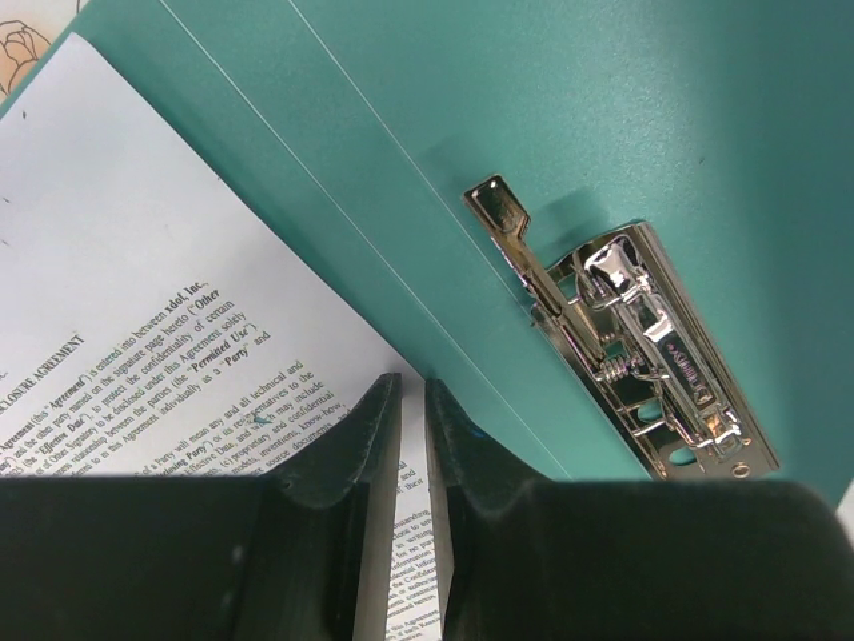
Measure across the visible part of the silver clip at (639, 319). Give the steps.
True span ~ 3.2 cm
Edge pixels: (567, 362), (685, 293)
Span in the image = sqrt((685 - 567)**2 + (362 - 293)**2) = 137 px
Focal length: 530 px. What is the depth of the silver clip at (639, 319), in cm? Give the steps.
Distance = focal length * true span / span in the image = 530 * 3.2 / 137 = 12.4 cm
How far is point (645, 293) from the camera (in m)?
0.122
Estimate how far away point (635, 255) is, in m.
0.120
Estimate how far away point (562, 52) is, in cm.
10.7
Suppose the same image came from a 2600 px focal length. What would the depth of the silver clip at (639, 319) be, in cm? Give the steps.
Distance = focal length * true span / span in the image = 2600 * 3.2 / 137 = 60.7 cm
